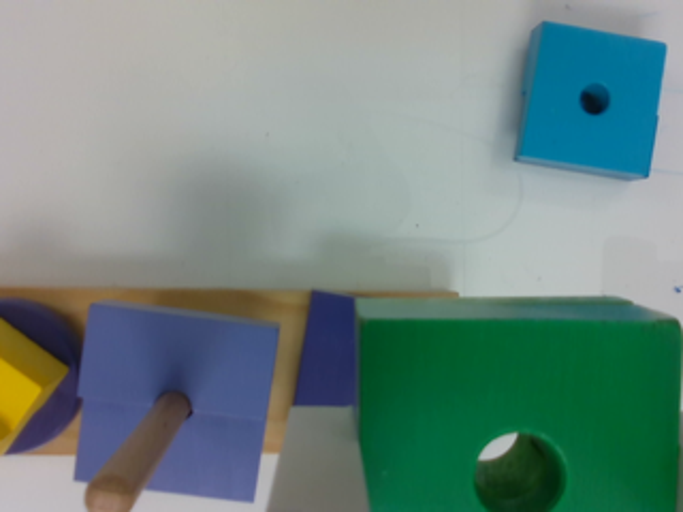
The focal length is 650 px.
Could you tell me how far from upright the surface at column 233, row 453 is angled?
about 80°
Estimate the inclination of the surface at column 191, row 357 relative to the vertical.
about 86°
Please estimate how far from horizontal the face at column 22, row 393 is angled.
about 9°
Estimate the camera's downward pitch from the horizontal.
about 87°
